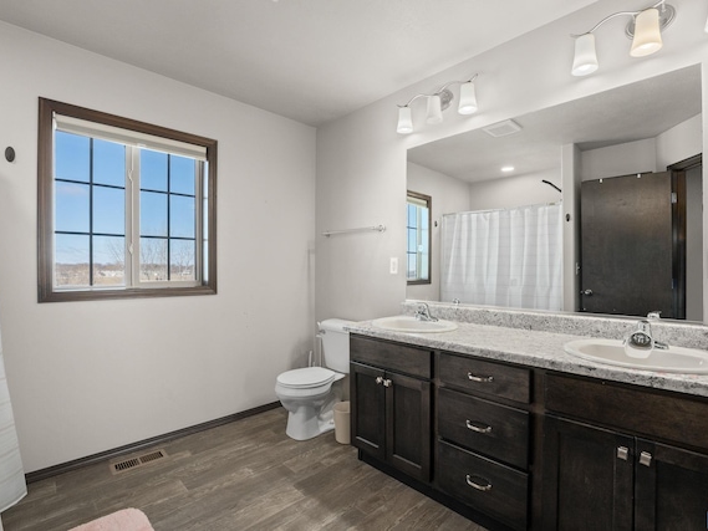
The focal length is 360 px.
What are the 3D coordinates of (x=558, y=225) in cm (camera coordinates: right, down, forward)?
(114, -22, 197)

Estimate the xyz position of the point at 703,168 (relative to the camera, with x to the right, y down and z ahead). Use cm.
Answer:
(150, -42, 149)

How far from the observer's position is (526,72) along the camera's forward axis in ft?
6.59

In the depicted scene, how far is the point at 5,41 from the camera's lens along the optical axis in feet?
6.62

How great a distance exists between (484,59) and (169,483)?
313 cm

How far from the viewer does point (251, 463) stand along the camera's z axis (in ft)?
7.48

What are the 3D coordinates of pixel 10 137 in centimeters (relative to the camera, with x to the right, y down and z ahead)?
(-190, -71, 204)

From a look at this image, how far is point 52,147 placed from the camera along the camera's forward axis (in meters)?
2.19

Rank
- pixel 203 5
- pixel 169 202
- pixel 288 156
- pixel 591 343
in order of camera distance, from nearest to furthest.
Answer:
pixel 591 343, pixel 203 5, pixel 169 202, pixel 288 156

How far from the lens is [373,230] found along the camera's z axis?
2895 millimetres

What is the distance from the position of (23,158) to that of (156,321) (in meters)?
1.20

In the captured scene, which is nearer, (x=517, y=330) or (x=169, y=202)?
(x=517, y=330)

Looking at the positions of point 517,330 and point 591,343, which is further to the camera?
point 517,330

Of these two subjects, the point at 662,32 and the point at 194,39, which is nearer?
the point at 662,32

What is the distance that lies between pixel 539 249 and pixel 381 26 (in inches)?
60.8

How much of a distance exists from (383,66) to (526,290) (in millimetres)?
1708

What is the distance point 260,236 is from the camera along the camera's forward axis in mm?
3077

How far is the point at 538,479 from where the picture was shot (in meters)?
1.43

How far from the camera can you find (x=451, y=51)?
2197 millimetres

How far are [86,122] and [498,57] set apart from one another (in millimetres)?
2554

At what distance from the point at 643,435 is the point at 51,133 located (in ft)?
10.6

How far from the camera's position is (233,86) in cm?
269

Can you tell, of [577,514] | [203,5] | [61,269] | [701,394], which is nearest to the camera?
[701,394]
